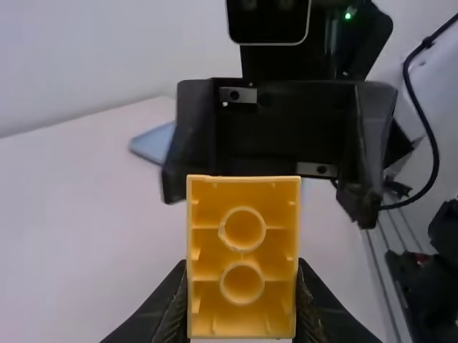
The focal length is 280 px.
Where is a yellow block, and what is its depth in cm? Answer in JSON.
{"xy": [244, 221], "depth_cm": 8.5}
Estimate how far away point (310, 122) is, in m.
0.160
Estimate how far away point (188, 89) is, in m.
0.149
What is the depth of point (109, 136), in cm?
59.1
